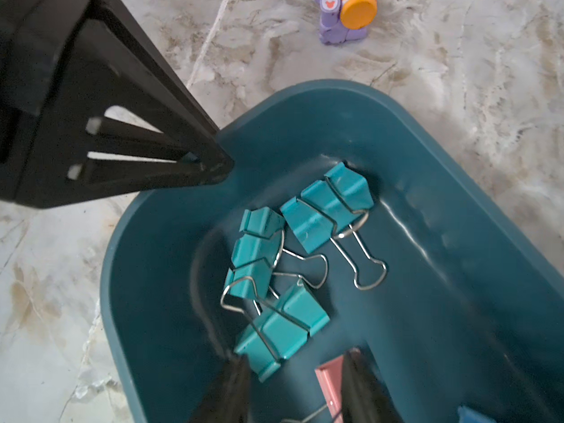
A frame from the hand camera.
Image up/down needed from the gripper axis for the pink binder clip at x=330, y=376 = down
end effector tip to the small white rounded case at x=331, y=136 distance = can't see any small white rounded case
